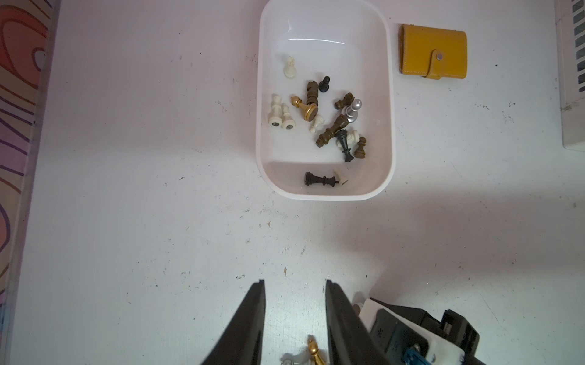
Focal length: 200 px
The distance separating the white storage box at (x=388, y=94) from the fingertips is 25.2 cm.
